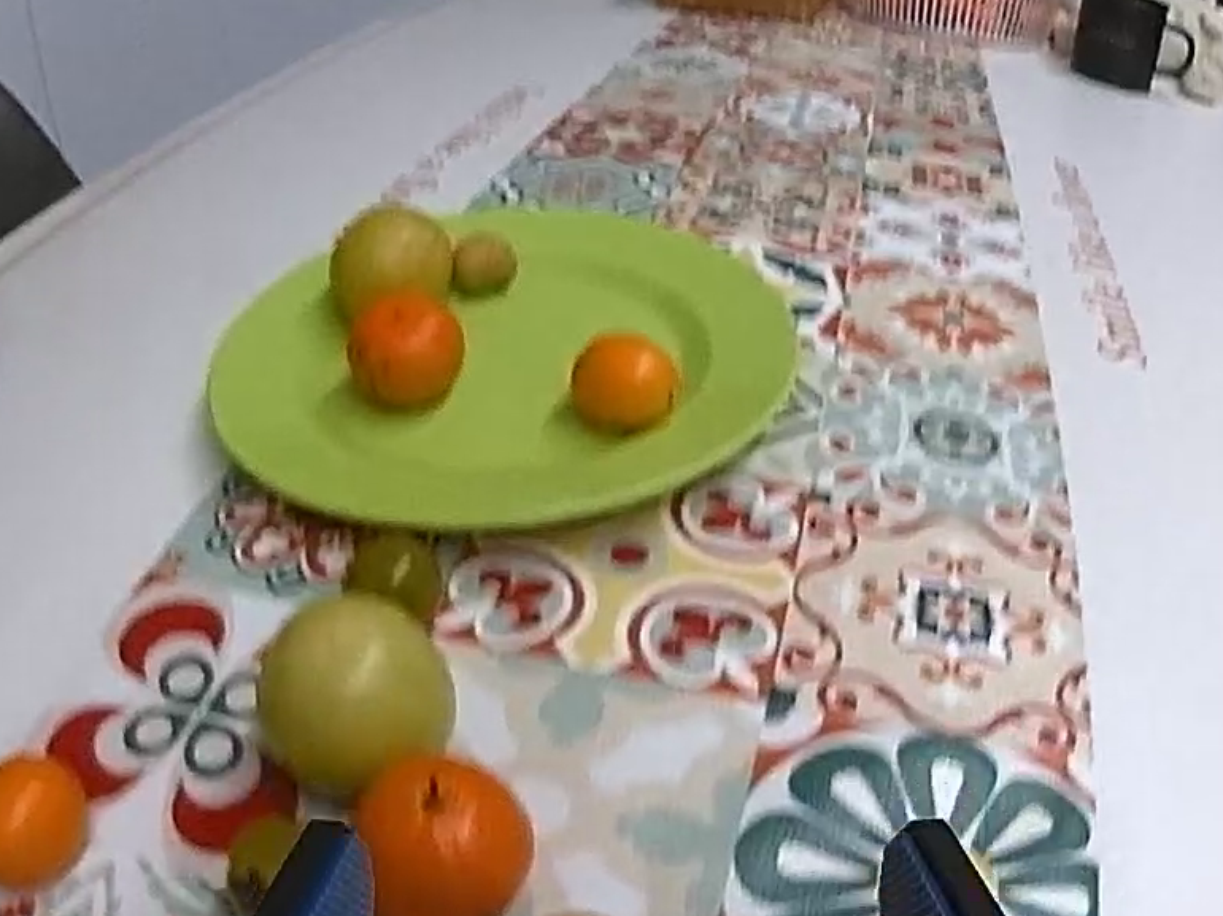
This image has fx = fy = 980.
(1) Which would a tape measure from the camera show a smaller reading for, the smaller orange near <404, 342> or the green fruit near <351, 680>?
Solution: The green fruit.
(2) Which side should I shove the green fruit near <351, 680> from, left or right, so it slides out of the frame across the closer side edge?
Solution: Right.
